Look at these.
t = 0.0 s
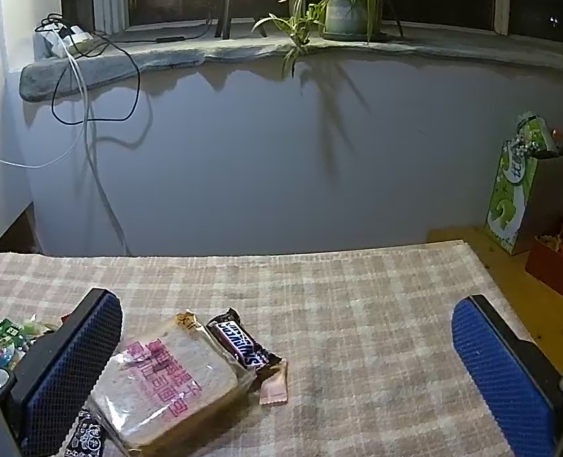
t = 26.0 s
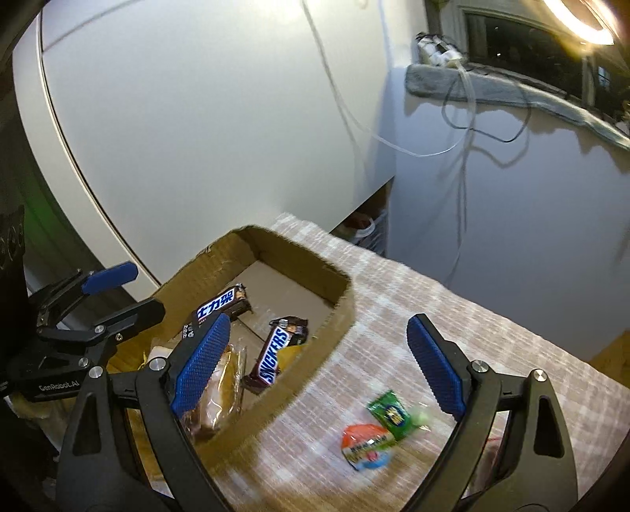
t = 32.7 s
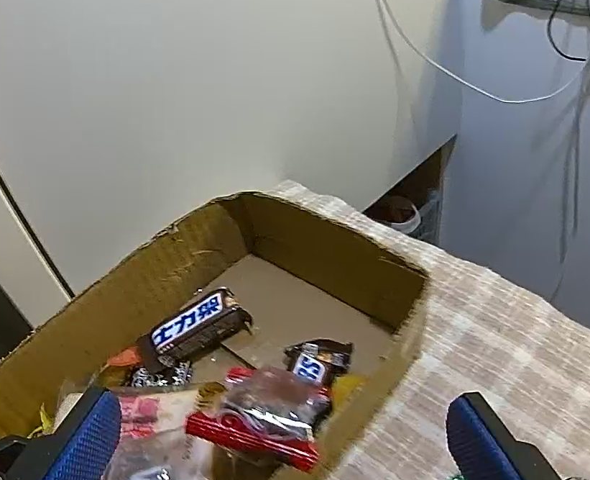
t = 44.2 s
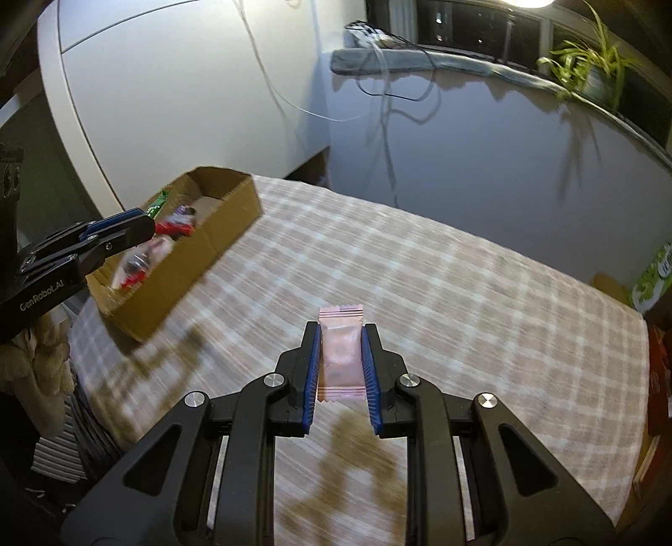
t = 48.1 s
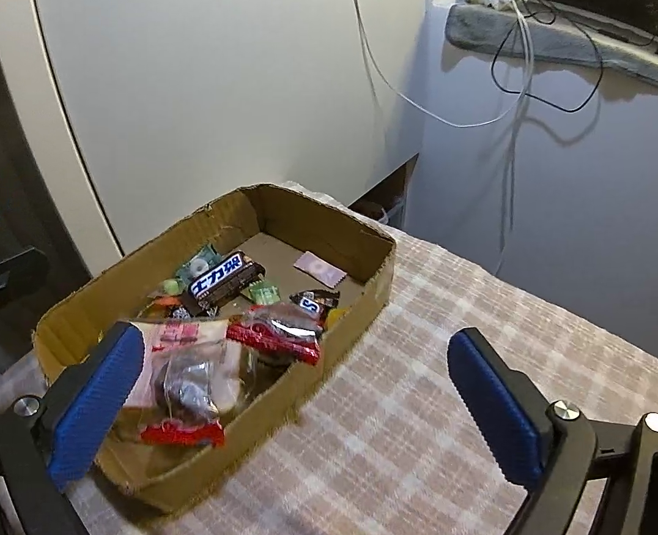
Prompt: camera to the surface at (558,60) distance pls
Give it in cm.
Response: 46.3 centimeters

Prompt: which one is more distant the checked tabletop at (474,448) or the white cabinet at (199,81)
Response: the white cabinet

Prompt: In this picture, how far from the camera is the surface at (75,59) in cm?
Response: 21.2 centimeters

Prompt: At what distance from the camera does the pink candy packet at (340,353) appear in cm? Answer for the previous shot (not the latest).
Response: 11.6 centimeters

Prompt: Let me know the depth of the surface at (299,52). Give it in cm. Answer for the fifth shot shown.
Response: 39.6 centimeters

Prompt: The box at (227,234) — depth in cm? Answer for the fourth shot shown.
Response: 30.7 centimeters

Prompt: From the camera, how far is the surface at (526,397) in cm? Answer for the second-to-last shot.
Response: 15.9 centimeters

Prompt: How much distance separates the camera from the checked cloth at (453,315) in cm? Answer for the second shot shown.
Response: 21.2 centimeters

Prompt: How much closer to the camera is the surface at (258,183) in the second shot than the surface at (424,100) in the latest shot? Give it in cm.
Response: 33.6 centimeters

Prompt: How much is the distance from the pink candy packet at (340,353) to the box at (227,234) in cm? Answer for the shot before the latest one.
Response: 25.1 centimeters

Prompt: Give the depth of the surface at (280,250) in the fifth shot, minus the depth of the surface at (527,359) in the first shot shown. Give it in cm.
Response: 29.2 centimeters

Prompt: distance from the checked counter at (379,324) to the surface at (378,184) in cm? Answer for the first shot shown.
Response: 54.2 centimeters

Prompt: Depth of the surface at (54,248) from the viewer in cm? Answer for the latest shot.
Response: 37.3 centimeters

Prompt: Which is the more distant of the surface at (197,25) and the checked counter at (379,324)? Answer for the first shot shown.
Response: the surface at (197,25)

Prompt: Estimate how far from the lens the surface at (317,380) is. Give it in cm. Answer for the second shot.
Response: 19.8 centimeters

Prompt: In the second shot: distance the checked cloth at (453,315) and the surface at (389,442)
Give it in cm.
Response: 14.0 centimeters

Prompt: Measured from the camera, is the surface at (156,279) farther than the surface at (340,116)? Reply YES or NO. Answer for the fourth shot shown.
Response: NO

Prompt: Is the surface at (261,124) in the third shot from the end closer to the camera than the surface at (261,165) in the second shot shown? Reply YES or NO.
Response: NO

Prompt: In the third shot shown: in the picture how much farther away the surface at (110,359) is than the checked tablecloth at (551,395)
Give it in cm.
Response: 3.7 centimeters

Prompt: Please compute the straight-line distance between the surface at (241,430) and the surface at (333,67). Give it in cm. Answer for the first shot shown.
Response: 66.5 centimeters

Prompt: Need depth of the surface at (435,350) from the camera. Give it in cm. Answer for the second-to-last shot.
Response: 20.7 centimeters

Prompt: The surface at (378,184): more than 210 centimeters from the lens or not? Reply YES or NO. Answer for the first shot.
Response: NO

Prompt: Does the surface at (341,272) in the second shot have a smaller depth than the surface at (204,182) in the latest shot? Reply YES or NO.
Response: YES

